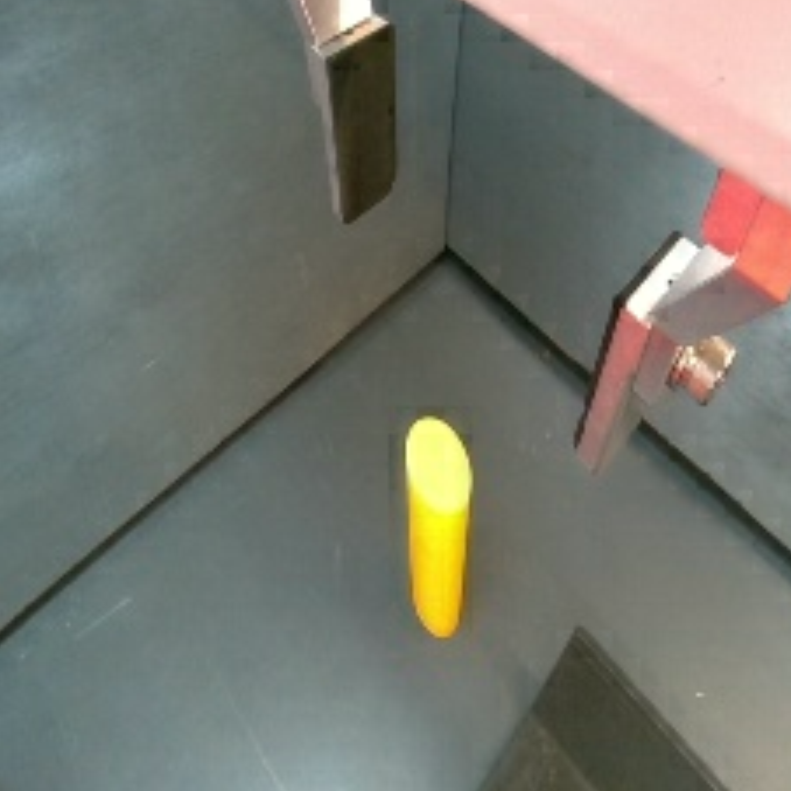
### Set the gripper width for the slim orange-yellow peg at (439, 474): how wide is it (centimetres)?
2.3 centimetres

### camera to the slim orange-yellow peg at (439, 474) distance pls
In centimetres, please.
21.1 centimetres

